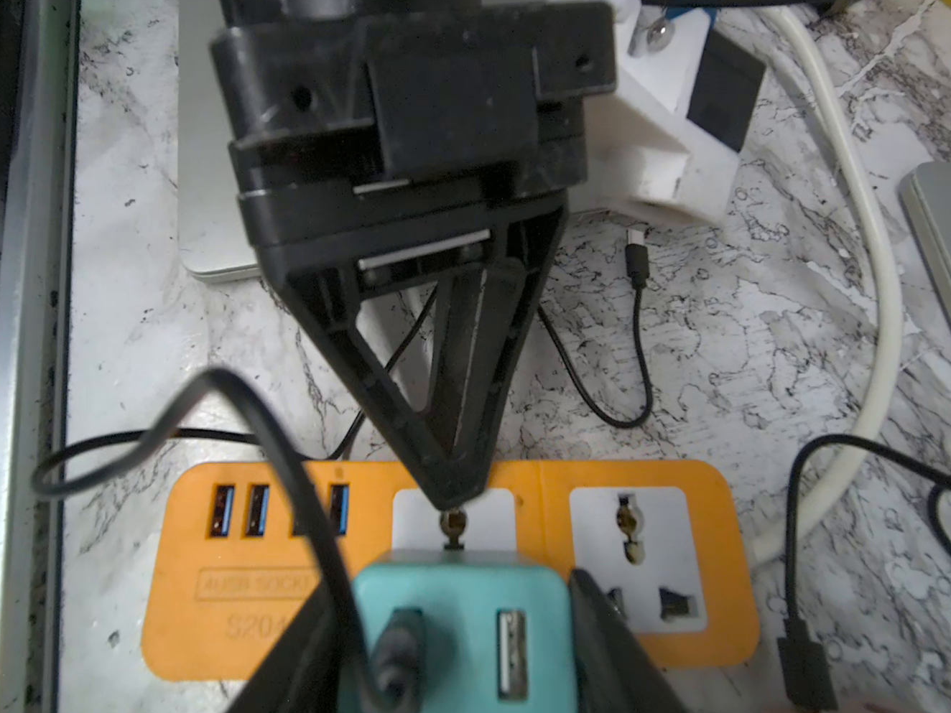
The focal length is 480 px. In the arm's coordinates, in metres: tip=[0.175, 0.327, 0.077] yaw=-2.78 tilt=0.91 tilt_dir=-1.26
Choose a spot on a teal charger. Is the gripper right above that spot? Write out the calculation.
Teal charger: at (457, 648)
Going straight down, the gripper lands at: (462, 606)
Offset right in the picture ≈ -0.001 m
Offset up in the picture ≈ -0.005 m
Picture right, in the arm's axes = (cos(yaw), sin(yaw)) = (cos(-2.78), sin(-2.78)) = (-0.935, -0.354)
Picture up, in the arm's axes = (-sin(yaw), cos(yaw)) = (0.354, -0.935)
Move = offset right * picture right + offset up * picture up = -0.001 * (-0.935, -0.354) + (-0.005) * (0.354, -0.935) = (-0.001, 0.005) m
New position = tip + move = (0.175, 0.327) + (-0.001, 0.005) = (0.174, 0.332) m
Distance to move = sqrt((-0.001)^2 + 0.005^2) = 0.005 m
Lined up (within 0.02 m)? 0.005 < 0.02, so yes
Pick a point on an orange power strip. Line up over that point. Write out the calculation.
Orange power strip: at (174, 583)
Going straight down, the gripper lands at: (462, 606)
Offset right in the picture ≈ -0.070 m
Offset up in the picture ≈ 0.003 m
Picture right, in the arm's axes = (cos(yaw), sin(yaw)) = (cos(-2.78), sin(-2.78)) = (-0.935, -0.354)
Picture up, in the arm's axes = (-sin(yaw), cos(yaw)) = (0.354, -0.935)
Move = offset right * picture right + offset up * picture up = -0.070 * (-0.935, -0.354) + 0.003 * (0.354, -0.935) = (0.067, 0.022) m
New position = tip + move = (0.175, 0.327) + (0.067, 0.022) = (0.242, 0.349) m
Distance to move = sqrt(0.067^2 + 0.022^2) = 0.071 m
Lined up already (within 0.02 m)? 0.071 >= 0.02, so no
